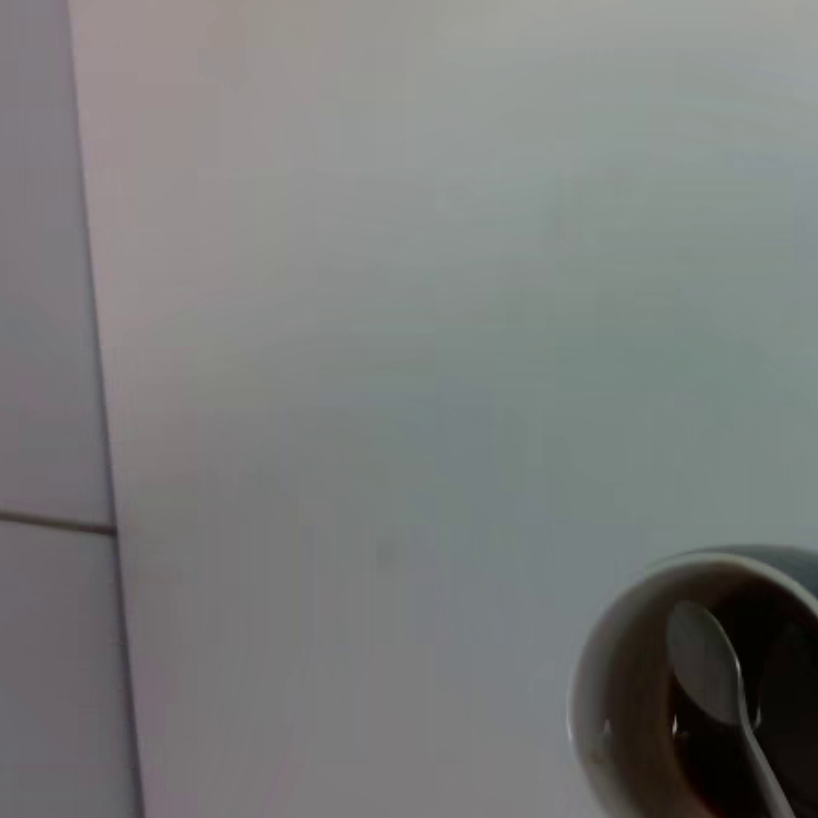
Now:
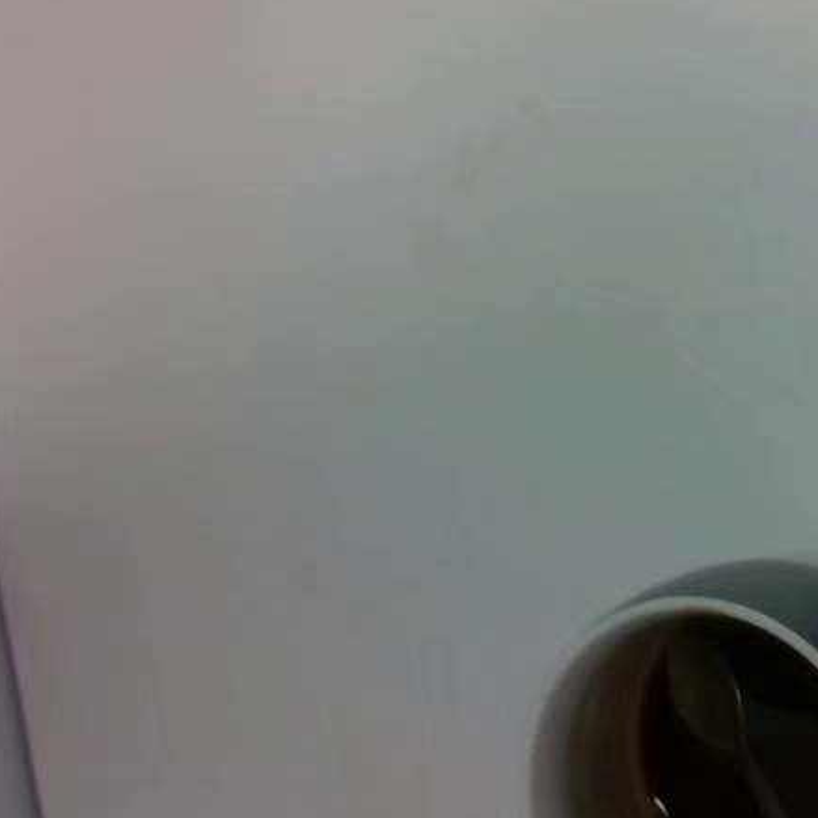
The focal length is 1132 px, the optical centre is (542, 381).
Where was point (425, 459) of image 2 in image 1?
[500, 461]
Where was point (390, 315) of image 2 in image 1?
[478, 339]
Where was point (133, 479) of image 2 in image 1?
[245, 470]
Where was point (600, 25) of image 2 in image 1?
[675, 105]
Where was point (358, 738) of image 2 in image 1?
[424, 700]
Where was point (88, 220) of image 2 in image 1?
[226, 249]
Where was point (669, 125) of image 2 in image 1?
[727, 190]
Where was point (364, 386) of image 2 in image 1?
[451, 398]
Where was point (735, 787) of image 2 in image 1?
[748, 749]
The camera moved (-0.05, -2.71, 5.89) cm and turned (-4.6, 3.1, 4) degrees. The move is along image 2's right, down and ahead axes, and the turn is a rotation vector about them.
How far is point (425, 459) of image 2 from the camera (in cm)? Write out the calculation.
In image 1: (500, 461)
Lens distortion: small
Without the rotation = (500, 461) rotated by (4.6, -3.1, -4) degrees = (441, 375)
Disparity in y = 375 - 459 = -84 px
Pixels from centre = 375 - 381 = -6 px
Depth = (focal length · move down - pixels from centre · move ahead) / disparity = (1132 · (-2.71) - (-6) · 5.89) / (-84) = (-3067.72 - (-35.34)) / (-84) = -3032.38 / (-84) = 36.1 cm
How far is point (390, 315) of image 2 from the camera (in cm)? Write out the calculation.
In image 1: (478, 339)
Lens distortion: small
Without the rotation = (478, 339) rotated by (4.6, -3.1, -4) degrees = (410, 254)
Disparity in y = 254 - 315 = -61 px
Pixels from centre = 254 - 381 = -127 px
Depth = (focal length · move down - pixels from centre · move ahead) / disparity = (1132 · (-2.71) - (-127) · 5.89) / (-61) = (-3067.72 - (-748.03)) / (-61) = -2319.69 / (-61) = 38.0 cm
